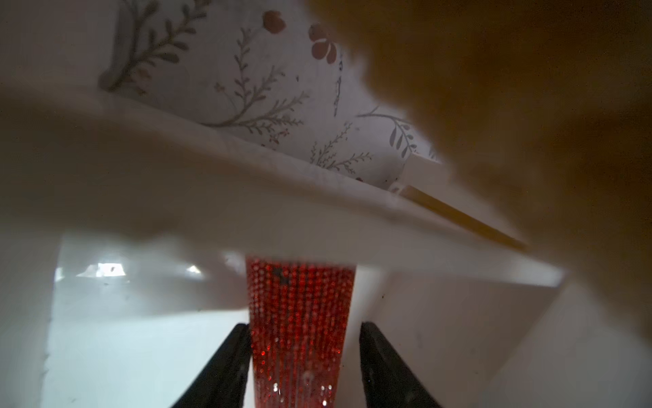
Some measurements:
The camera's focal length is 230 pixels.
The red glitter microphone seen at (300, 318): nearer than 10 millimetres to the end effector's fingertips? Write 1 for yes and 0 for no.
0
